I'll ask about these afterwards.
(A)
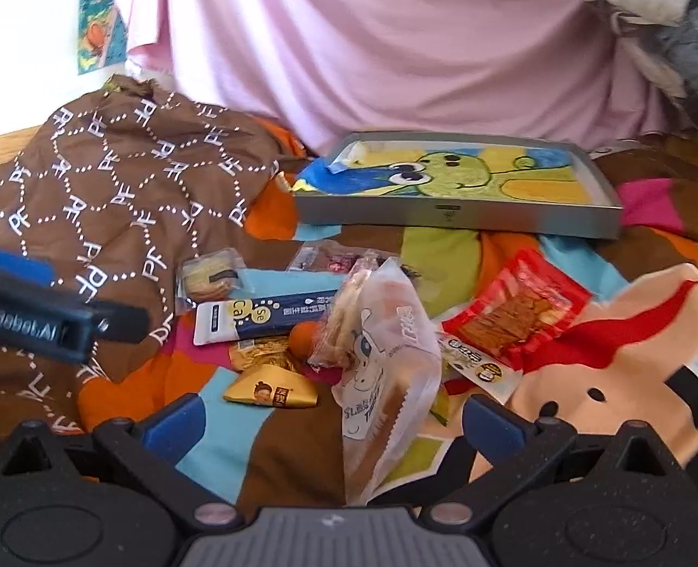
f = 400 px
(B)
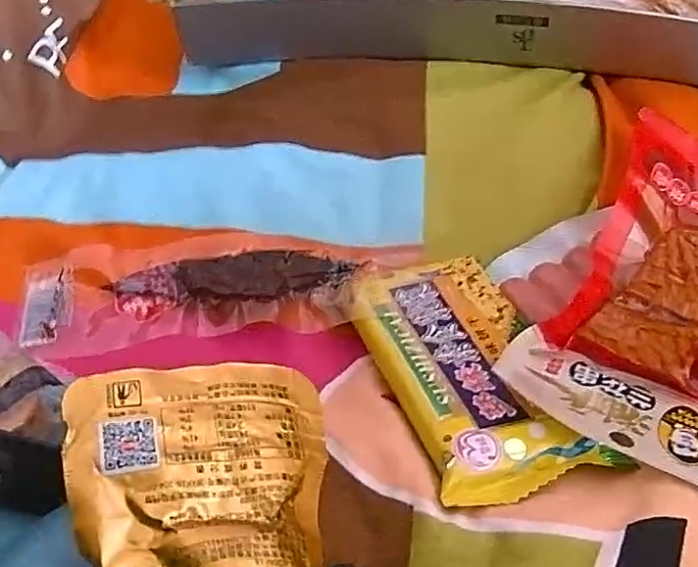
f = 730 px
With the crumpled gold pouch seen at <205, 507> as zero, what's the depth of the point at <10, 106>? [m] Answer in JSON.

{"value_m": 0.204}

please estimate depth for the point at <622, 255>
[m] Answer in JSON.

{"value_m": 0.240}

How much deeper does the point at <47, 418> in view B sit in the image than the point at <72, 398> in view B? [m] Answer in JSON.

{"value_m": 0.042}

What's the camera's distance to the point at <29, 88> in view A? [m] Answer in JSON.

{"value_m": 0.654}

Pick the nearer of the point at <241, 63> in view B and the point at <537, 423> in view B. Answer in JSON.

{"value": "point at <537, 423> in view B"}

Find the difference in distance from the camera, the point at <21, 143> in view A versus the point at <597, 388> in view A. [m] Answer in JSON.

{"value_m": 0.255}

